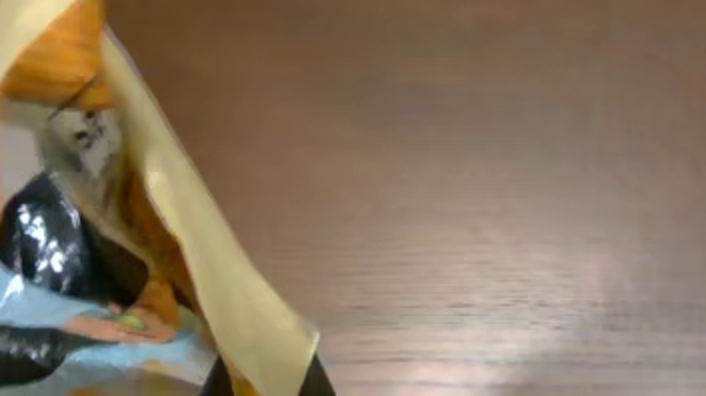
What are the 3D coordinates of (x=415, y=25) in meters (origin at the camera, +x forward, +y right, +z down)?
(0.236, 0.022, -0.063)

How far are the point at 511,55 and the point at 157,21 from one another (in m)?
0.131

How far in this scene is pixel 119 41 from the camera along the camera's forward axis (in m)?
0.210

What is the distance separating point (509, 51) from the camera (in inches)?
9.80

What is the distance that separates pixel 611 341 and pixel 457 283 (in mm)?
81

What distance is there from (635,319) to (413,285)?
0.106 metres

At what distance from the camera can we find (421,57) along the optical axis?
240 millimetres

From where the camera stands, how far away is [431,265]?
269 mm

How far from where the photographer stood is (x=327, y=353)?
0.269 meters

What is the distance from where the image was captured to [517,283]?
282 millimetres

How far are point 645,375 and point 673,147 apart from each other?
106mm

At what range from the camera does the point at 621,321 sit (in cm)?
30.2

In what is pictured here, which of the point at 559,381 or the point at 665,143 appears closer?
the point at 665,143

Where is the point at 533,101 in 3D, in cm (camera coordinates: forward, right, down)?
(25.8, 6.8, -3.8)

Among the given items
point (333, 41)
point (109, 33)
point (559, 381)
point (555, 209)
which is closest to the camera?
point (109, 33)

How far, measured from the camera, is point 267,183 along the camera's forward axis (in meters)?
0.240

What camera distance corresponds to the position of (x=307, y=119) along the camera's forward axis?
9.31 inches

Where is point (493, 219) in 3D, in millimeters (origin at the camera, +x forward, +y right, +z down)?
(269, 55, 8)

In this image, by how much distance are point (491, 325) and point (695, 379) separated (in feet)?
0.359

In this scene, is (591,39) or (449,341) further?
(449,341)

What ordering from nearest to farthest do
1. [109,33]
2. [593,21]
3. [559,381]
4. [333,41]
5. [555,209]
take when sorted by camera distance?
[109,33]
[333,41]
[593,21]
[555,209]
[559,381]

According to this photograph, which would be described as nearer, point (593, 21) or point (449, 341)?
point (593, 21)
